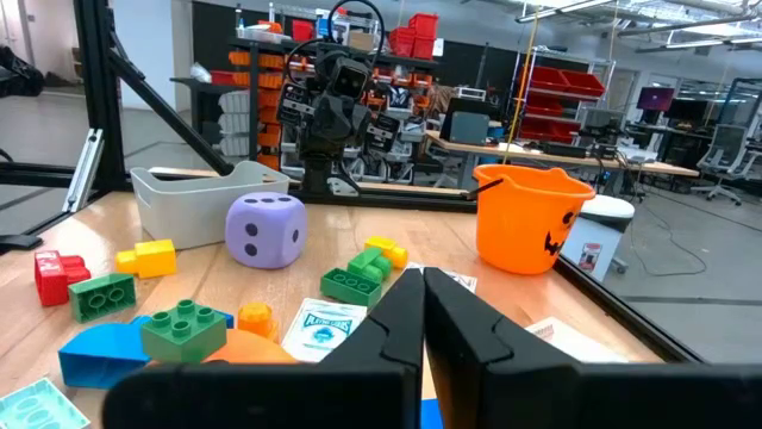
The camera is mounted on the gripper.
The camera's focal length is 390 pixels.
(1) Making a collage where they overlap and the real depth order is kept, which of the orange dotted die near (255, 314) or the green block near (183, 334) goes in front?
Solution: the green block
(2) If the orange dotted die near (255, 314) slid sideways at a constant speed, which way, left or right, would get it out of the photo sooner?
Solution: left
